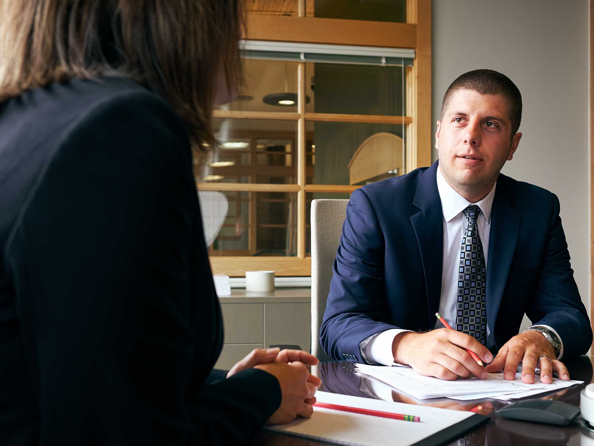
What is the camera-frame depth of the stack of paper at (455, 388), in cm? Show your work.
Edge pixels: (355, 369), (579, 384)
Actual size across the line of sight ≈ 39.5 cm
Size in pixels = √((579 − 355)² + (384 − 369)²) = 225 px
Focal length ≈ 570 px
Depth = focal length × actual size ÷ size in pixels = 570 × 39.5 ÷ 225 = 100.1 cm
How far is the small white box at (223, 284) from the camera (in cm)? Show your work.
Edge pixels: (222, 274), (222, 297)
Actual size across the line of sight ≈ 11.7 cm
Size in pixels = 297 − 274 = 23 px
Depth = focal length × actual size ÷ size in pixels = 570 × 11.7 ÷ 23 = 290.0 cm
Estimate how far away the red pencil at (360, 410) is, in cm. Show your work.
Edge pixels: (313, 404), (419, 419)
Actual size across the line of sight ≈ 14.9 cm
Size in pixels = √((419 − 313)² + (419 − 404)²) = 107 px
Depth = focal length × actual size ÷ size in pixels = 570 × 14.9 ÷ 107 = 79.4 cm
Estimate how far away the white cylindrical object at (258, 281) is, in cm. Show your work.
Edge pixels: (245, 281), (274, 281)
Actual size across the line of sight ≈ 15.7 cm
Size in pixels = 274 − 245 = 29 px
Depth = focal length × actual size ÷ size in pixels = 570 × 15.7 ÷ 29 = 308.6 cm
